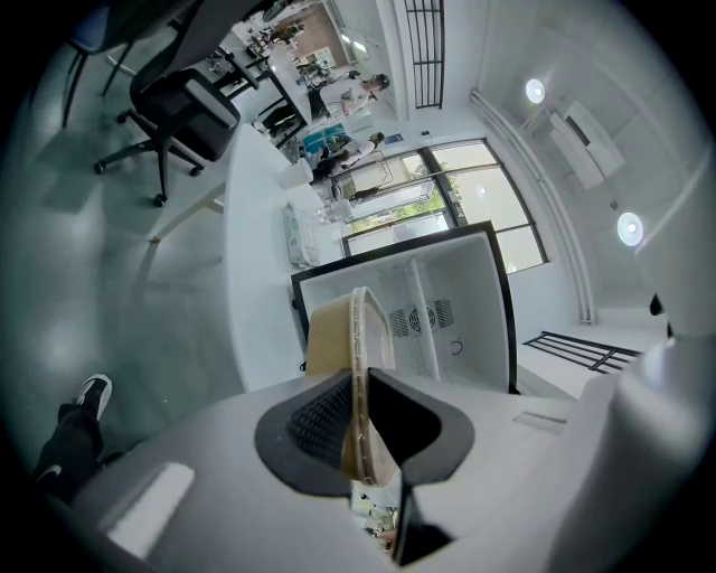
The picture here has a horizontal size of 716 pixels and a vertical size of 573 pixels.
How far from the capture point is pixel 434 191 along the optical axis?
326.9 cm

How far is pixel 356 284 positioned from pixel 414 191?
147.79 inches

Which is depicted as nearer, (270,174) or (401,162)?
(270,174)

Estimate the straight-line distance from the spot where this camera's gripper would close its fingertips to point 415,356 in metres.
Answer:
0.471

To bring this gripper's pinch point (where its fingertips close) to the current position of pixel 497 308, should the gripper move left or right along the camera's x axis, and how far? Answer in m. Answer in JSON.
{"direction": "right", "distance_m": 0.276}

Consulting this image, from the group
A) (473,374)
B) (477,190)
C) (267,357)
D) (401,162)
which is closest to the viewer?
(267,357)

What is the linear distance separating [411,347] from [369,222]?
345.3cm

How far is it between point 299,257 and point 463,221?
3.621m

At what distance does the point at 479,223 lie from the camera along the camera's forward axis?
0.930 feet

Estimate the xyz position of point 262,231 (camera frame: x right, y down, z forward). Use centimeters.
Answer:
(-21.7, -12.4, 34.2)

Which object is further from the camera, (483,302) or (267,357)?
(483,302)

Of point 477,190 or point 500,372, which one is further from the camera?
point 477,190

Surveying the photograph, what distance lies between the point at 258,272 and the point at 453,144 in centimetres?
505.4

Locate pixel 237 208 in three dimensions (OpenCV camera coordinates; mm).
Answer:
(-239, -153, 276)

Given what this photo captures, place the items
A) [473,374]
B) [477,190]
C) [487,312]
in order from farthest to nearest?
1. [477,190]
2. [473,374]
3. [487,312]

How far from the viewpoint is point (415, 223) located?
10.990ft

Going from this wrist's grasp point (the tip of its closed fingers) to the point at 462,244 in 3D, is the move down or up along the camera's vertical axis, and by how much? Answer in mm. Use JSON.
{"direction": "up", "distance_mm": 137}

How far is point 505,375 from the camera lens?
0.893ft

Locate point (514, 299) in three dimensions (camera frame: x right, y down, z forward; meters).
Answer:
(2.720, 0.238, 2.330)

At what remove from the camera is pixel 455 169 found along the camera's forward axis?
3.041 m

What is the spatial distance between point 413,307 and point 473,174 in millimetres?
4295

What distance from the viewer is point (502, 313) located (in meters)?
0.274

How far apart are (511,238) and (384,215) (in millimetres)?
2735

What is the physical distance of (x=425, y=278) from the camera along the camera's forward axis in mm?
499

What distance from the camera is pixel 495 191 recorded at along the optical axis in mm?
2808

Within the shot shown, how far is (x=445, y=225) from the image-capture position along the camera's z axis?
316.2cm

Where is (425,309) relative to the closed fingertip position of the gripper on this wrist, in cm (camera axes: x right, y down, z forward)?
(13.7, -0.2, 23.6)
